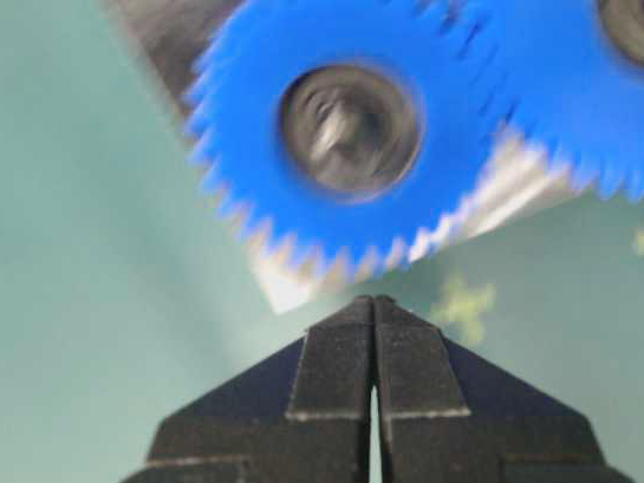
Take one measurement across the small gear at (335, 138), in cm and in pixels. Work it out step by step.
True span: about 5.9 cm
Opposite edges: (199, 138), (492, 138)
Apparent span = 492 - 199 = 293 px
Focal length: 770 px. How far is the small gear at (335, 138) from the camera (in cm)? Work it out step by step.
Distance = focal length * true span / apparent span = 770 * 5.9 / 293 = 15.5 cm
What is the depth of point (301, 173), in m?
0.157
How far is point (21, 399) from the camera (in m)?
0.259
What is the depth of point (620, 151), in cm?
16.0
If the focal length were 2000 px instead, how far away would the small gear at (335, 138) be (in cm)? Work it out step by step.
Distance = focal length * true span / apparent span = 2000 * 5.9 / 293 = 40.3 cm
